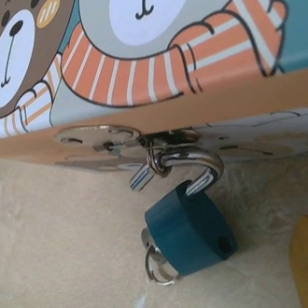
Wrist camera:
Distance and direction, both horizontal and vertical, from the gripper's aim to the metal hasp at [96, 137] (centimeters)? left: 1.0 centimeters, up: 3.0 centimeters
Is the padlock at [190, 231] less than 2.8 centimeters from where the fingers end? yes
